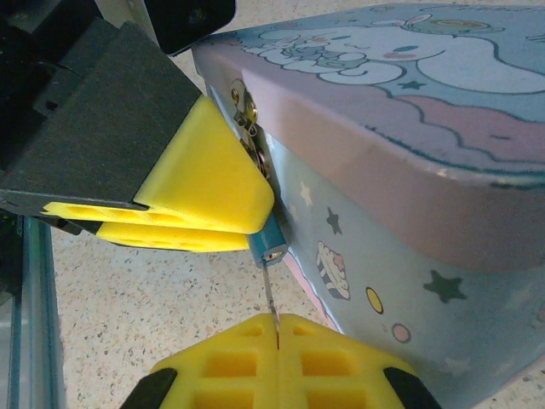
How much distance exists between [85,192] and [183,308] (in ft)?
0.503

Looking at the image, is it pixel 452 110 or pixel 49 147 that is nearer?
pixel 452 110

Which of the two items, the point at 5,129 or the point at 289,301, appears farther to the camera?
the point at 289,301

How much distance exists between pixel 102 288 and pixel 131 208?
0.209 meters

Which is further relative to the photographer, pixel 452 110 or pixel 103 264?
pixel 103 264

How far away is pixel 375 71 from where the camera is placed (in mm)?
81

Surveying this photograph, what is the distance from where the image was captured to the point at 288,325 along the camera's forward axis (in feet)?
0.272

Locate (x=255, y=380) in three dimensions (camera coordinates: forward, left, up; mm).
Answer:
(61, 3, -32)

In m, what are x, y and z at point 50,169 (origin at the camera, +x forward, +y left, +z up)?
(0.082, 0.056, 0.010)

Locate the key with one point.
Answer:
(271, 298)

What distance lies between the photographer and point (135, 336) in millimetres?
220

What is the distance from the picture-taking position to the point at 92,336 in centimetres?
23.6

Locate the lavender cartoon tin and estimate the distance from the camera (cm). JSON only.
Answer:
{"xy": [399, 161], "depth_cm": 5.1}

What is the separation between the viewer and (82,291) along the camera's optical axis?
0.268m

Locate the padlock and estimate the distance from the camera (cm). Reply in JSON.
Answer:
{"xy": [269, 243], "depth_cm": 10.4}

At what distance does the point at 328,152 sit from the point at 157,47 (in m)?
0.061

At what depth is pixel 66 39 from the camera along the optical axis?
0.098 m

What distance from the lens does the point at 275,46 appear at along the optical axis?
12.2 centimetres

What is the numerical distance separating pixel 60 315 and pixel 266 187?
248 millimetres

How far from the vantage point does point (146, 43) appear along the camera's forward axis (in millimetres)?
94
